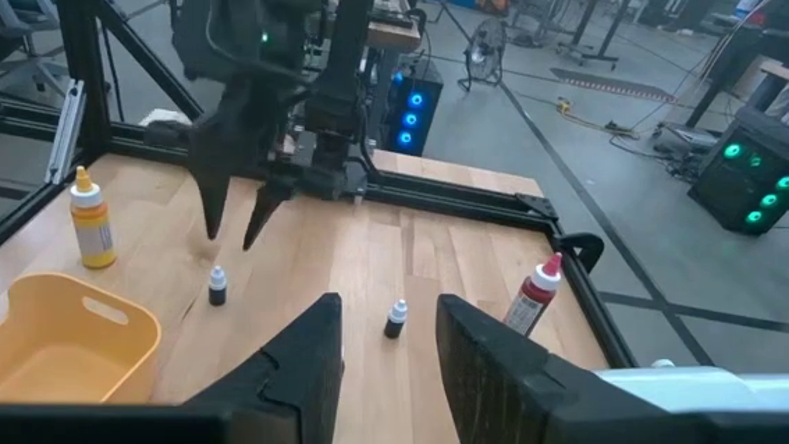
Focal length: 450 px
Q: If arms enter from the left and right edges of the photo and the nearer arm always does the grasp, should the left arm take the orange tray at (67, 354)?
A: yes
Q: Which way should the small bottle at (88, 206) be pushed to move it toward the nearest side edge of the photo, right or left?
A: left
